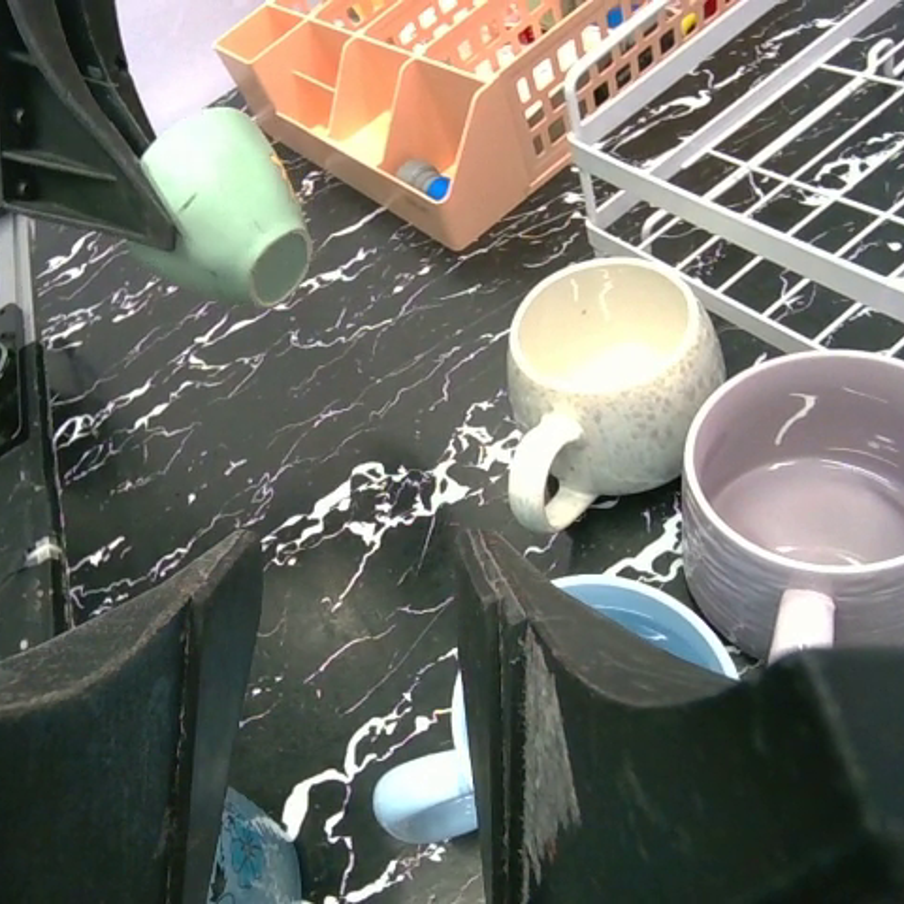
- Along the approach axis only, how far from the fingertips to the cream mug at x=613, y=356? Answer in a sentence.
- Moving straight along its axis, the tool tip reaches the level of the cream mug at x=613, y=356 after 17.1 centimetres.
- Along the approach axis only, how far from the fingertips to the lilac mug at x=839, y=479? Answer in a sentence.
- Moving straight along its axis, the tool tip reaches the level of the lilac mug at x=839, y=479 after 10.9 centimetres.
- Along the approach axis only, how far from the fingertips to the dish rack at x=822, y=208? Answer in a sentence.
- Moving straight along its axis, the tool tip reaches the level of the dish rack at x=822, y=208 after 28.4 centimetres.
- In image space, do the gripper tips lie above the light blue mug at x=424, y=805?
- Yes.
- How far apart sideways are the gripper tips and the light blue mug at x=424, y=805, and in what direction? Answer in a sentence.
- Relative to the jaws, the side-to-side position of the light blue mug at x=424, y=805 is 1.6 centimetres to the right.
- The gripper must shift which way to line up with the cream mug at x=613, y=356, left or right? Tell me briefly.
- The cream mug at x=613, y=356 lies to the gripper's right.
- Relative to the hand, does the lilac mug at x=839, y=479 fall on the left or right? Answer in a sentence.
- Relative to my fingers, the lilac mug at x=839, y=479 is on my right.
